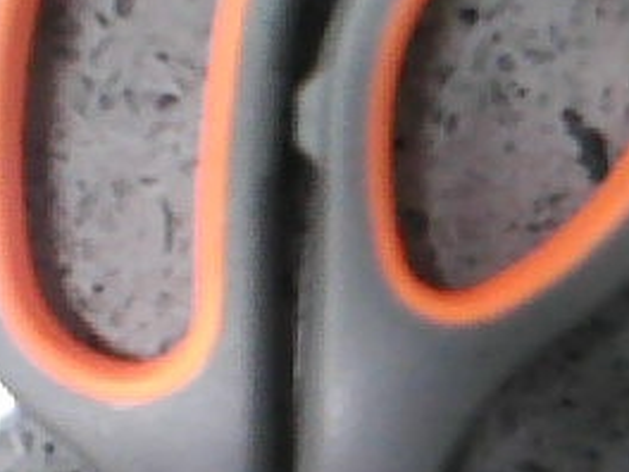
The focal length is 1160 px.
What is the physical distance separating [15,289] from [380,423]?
3.9cm

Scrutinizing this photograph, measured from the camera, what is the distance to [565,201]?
0.410 ft

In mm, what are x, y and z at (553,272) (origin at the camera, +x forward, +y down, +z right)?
(115, 4, 23)

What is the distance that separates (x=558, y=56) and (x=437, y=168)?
1.7 centimetres

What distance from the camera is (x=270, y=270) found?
116mm

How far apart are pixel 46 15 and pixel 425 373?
2.15 inches

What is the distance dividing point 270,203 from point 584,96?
3.6 centimetres

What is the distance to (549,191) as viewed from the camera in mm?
125

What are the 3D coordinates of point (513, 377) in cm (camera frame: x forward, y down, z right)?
(11.7, 1.4, 2.0)

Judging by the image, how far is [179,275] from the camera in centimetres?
12.4

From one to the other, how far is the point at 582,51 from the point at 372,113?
0.026 metres

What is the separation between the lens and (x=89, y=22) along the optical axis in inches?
4.88

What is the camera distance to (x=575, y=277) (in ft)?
0.379

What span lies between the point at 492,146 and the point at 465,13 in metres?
0.014

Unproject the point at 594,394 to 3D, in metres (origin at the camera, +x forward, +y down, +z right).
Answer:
(0.127, 0.017, 0.030)

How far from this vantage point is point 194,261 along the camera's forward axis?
0.124 metres

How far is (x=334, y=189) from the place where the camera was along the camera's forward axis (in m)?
0.114

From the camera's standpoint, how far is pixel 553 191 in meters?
0.125
